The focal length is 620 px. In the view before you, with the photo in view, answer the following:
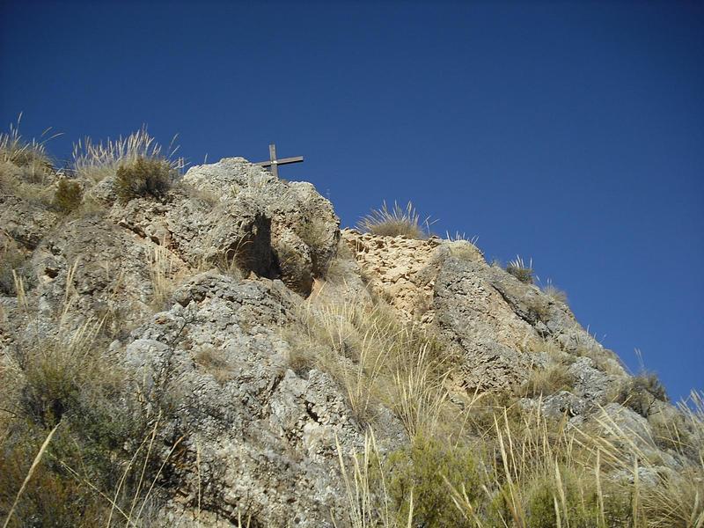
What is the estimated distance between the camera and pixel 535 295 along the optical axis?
30.8 feet

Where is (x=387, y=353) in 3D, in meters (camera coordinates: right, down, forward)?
(0.36, 0.91, 6.37)

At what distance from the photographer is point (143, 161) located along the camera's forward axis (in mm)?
7520

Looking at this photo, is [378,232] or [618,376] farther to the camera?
[378,232]

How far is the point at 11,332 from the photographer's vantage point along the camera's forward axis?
4.90 meters

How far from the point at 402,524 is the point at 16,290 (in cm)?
404

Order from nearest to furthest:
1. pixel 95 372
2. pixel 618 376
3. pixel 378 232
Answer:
pixel 95 372, pixel 618 376, pixel 378 232

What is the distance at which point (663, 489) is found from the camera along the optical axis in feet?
15.1

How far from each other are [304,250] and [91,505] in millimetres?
5005

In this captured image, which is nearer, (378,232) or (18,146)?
(18,146)

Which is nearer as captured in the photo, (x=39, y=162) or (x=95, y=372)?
(x=95, y=372)

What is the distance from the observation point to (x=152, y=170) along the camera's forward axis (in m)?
7.50

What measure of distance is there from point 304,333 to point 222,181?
11.6ft

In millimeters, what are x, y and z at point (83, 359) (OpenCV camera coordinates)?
(-1932, 686, 4480)

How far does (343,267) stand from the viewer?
359 inches

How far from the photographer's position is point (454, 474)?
418cm

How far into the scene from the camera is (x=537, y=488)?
411 cm

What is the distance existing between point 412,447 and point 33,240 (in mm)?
4641

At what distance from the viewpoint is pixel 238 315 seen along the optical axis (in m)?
5.93

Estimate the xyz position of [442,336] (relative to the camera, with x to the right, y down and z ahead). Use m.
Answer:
(1.20, 0.97, 8.30)

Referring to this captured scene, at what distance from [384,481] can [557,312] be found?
6.19 metres

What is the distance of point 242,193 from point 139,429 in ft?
15.2

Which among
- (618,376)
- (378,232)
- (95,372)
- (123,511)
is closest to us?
(123,511)
